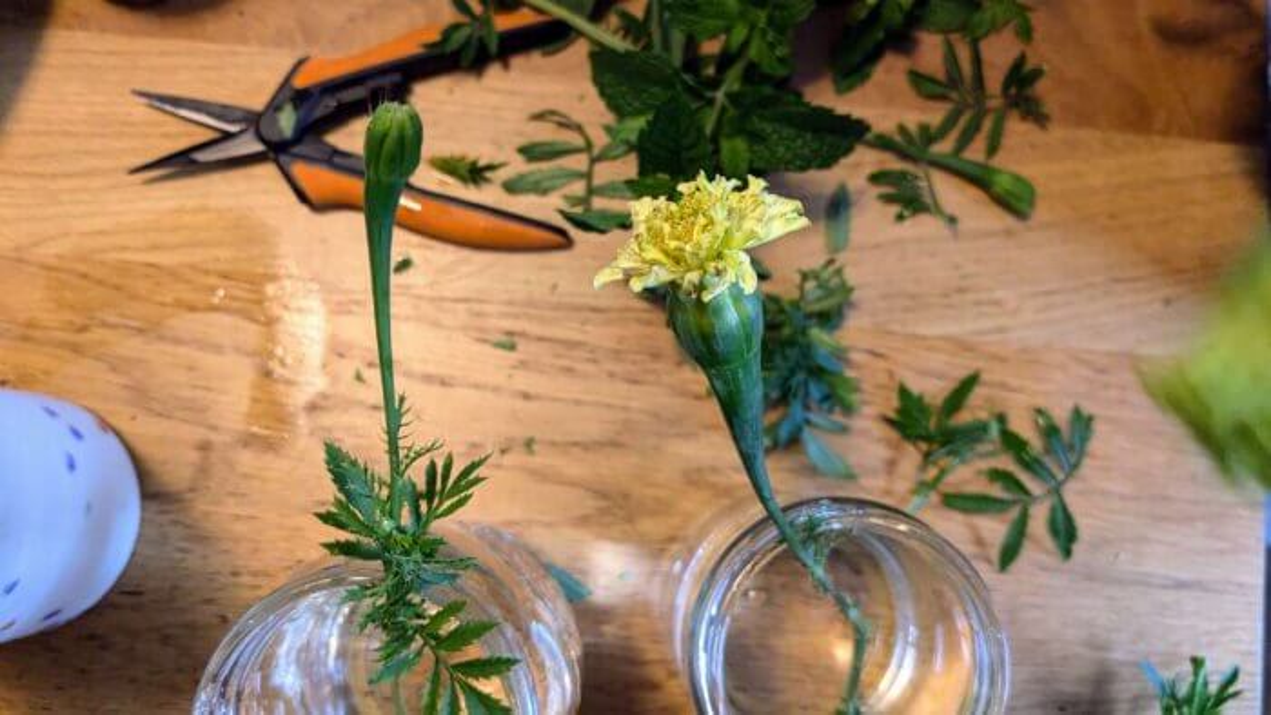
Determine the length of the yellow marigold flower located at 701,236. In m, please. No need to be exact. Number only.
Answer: 0.06
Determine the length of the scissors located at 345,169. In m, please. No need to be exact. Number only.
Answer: 0.15
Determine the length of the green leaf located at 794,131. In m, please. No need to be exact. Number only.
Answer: 0.07
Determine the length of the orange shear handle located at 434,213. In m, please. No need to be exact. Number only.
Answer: 0.10
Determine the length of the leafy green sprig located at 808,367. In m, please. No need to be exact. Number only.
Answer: 0.07
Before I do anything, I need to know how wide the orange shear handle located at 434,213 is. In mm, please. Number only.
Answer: 14
